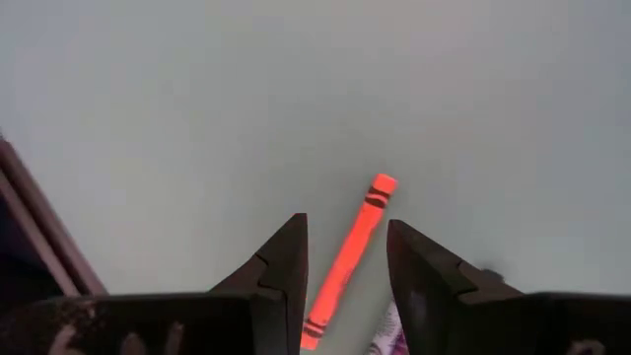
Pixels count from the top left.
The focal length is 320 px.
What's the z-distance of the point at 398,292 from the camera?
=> about 93 millimetres
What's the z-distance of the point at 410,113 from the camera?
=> about 122 millimetres
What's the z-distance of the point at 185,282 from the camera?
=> about 141 millimetres
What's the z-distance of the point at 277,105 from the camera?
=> about 126 millimetres
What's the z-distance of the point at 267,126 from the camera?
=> about 128 millimetres
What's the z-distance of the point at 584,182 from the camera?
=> about 120 millimetres
